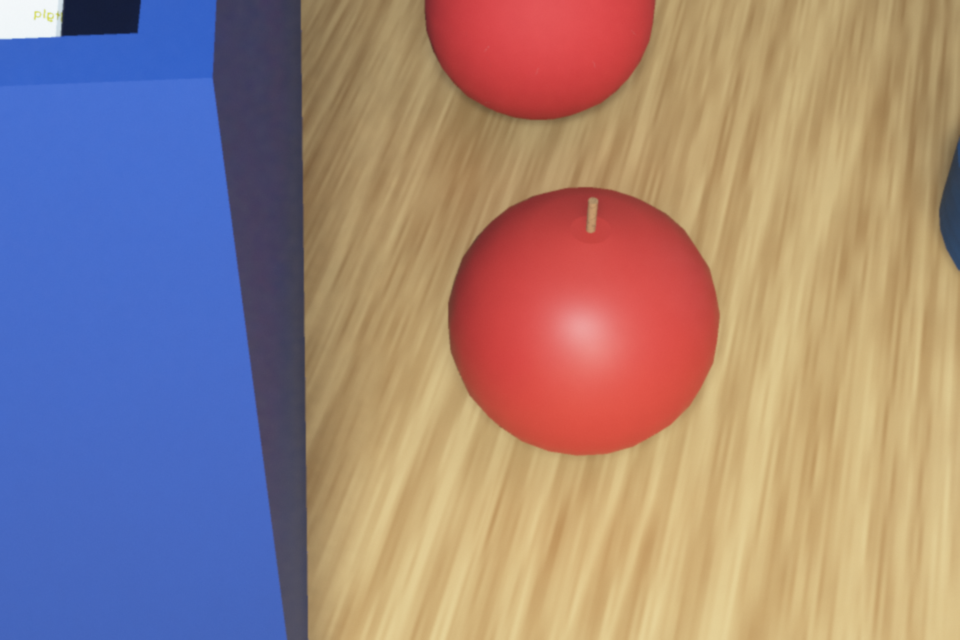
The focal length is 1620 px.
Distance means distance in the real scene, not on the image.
direct distance the spot at (688, 76)–the spot at (820, 510)	19.4 centimeters
far object the spot at (688, 76) vs the spot at (820, 510)	The spot at (688, 76)
the spot at (541, 189) → the spot at (658, 226) length	11.2 centimeters
farther item, the spot at (325, 517) vs the spot at (214, 117)	The spot at (325, 517)
range the spot at (281, 44) to the spot at (325, 517)	12.9 centimeters
depth gap the spot at (541, 189) vs the spot at (281, 44)	10.3 centimeters
